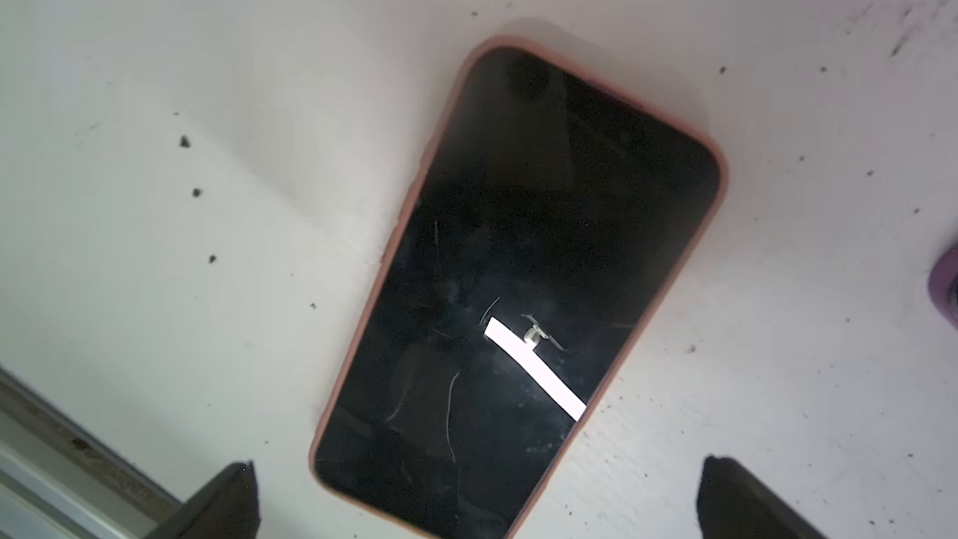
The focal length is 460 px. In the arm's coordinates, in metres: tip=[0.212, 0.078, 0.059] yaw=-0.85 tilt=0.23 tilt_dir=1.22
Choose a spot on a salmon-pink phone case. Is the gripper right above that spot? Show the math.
Salmon-pink phone case: pixel (720, 174)
Spot straight below the gripper: (494, 370)
Offset right in the picture ≈ 0.057 m
Offset up in the picture ≈ 0.055 m
Picture right, in the arm's axes = (cos(yaw), sin(yaw)) = (cos(-0.85), sin(-0.85)) = (0.660, -0.751)
Picture up, in the arm's axes = (-sin(yaw), cos(yaw)) = (0.751, 0.660)
Move = offset right × picture right + offset up × picture up = 0.057 × (0.660, -0.751) + 0.055 × (0.751, 0.660) = (0.079, -0.007) m
New position = tip + move = (0.212, 0.078) + (0.079, -0.007) = (0.291, 0.071) m
Length of the move = √(0.079² + (-0.007)²) = 0.079 m
Lined up (within 0.02 m)? 0.079 ≥ 0.02, so no
